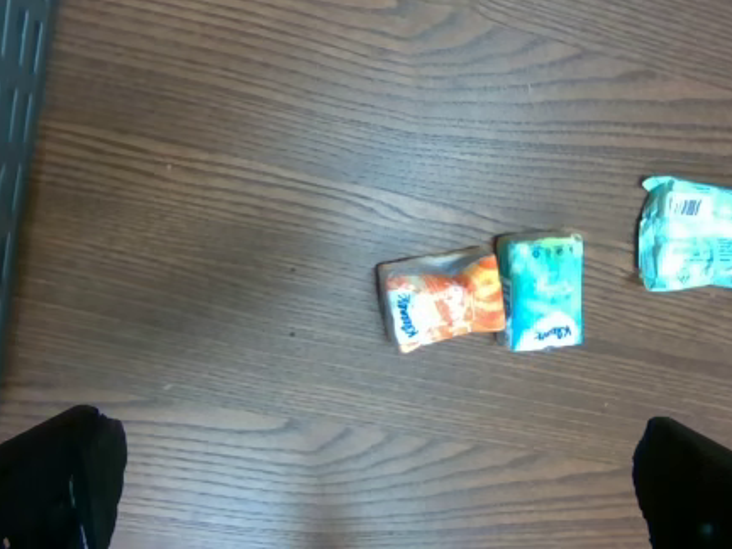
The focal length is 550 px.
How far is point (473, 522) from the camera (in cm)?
39.9
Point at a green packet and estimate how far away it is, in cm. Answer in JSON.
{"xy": [727, 238], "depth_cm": 37.3}
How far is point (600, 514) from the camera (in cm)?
41.4
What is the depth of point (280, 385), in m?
0.365
